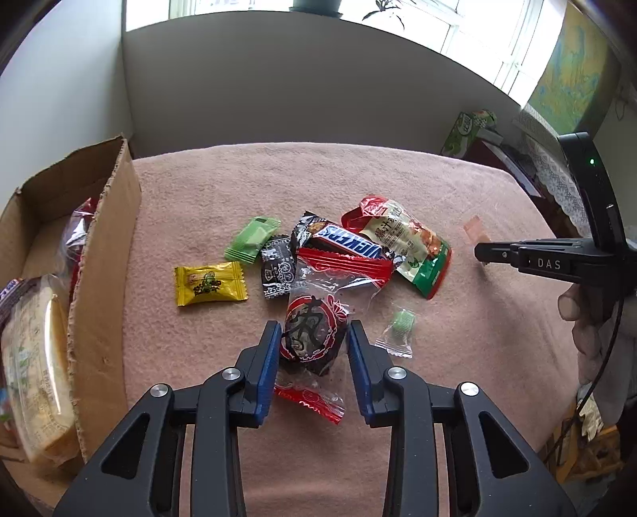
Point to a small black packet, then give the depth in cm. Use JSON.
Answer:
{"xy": [278, 271], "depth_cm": 15.8}

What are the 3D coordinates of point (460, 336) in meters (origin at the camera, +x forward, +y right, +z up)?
(0.159, 0.113, -0.055)

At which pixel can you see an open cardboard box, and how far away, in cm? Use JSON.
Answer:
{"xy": [104, 247], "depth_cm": 10.2}

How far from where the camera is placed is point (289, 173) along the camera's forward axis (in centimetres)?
22.8

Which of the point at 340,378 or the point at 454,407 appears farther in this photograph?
the point at 340,378

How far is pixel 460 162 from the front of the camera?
337 mm

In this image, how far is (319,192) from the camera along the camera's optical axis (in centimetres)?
21.9

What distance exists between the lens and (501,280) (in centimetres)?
20.3

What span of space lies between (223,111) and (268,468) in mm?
718

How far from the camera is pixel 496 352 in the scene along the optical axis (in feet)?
0.504

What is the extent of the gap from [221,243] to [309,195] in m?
0.090

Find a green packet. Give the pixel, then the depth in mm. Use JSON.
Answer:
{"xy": [252, 238], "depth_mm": 171}

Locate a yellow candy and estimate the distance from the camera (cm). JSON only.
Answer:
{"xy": [209, 283], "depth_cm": 14.3}

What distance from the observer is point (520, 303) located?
0.189 metres

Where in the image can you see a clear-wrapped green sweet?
[400, 325]

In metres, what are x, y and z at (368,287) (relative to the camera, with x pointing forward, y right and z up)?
(0.135, 0.030, -0.013)

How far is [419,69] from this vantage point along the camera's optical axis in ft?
1.726

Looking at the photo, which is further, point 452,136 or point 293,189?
point 452,136

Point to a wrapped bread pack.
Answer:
[36,358]

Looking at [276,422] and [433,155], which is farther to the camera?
[433,155]

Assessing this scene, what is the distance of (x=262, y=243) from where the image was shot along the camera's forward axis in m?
0.169

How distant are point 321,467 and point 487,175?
48.2 cm

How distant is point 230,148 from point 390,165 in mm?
190
